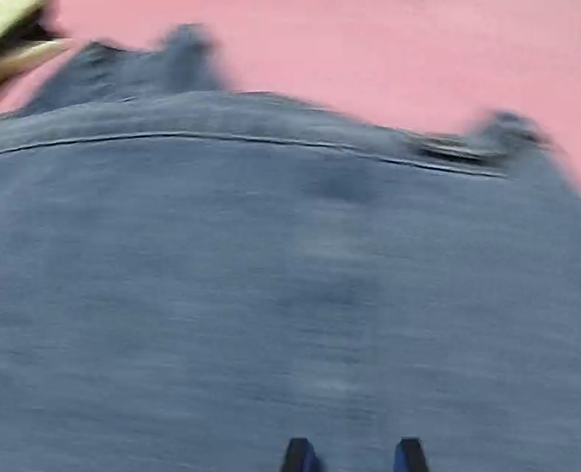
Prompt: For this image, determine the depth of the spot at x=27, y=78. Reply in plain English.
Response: The camera sees the spot at x=27, y=78 at a depth of 385 mm.

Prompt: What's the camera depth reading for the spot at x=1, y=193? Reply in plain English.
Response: Along the camera's viewing axis, the spot at x=1, y=193 is 215 mm out.

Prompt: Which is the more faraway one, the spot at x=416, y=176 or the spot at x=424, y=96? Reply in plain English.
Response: Given the spot at x=416, y=176 and the spot at x=424, y=96, the farther one from the lens is the spot at x=424, y=96.

